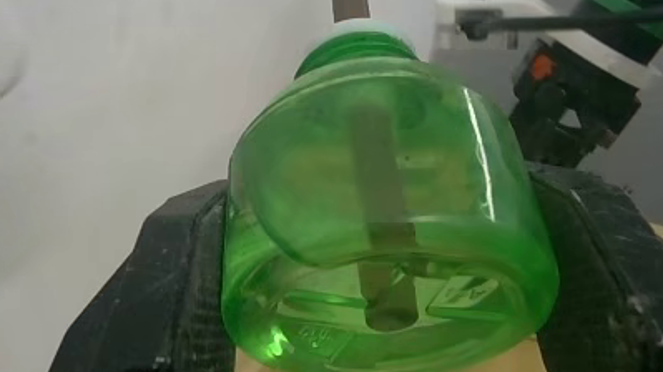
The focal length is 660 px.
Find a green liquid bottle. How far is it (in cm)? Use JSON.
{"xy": [391, 256], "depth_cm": 7.6}
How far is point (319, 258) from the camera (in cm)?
7.6
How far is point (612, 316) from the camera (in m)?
0.067
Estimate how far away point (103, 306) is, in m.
0.071
